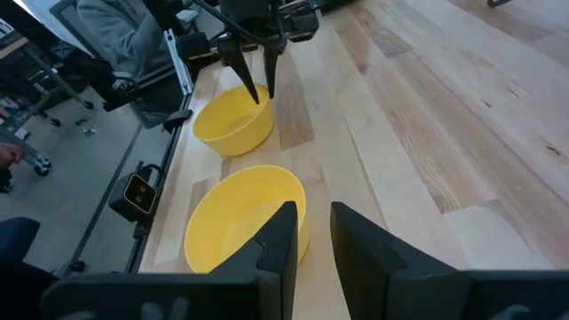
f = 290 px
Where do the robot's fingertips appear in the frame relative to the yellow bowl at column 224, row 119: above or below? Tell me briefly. In the frame, the robot's fingertips are below the yellow bowl at column 224, row 119.
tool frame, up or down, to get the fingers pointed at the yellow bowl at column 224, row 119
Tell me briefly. You'd move down.
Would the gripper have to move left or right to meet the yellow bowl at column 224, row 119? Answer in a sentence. The yellow bowl at column 224, row 119 lies to the gripper's left.
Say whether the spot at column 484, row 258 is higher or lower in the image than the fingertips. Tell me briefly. The spot at column 484, row 258 is lower in the image.
